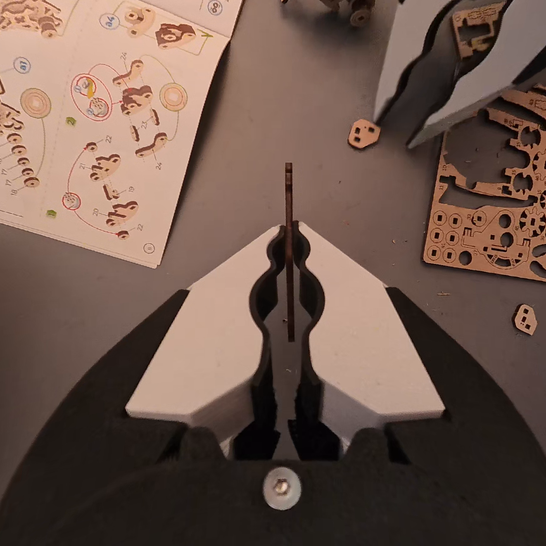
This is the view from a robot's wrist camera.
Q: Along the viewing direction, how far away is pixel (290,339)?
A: 6.5 inches.
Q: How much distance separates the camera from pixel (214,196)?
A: 8.3 inches.
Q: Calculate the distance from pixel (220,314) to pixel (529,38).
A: 7.2 inches.
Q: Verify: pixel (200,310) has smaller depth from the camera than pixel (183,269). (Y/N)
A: Y.
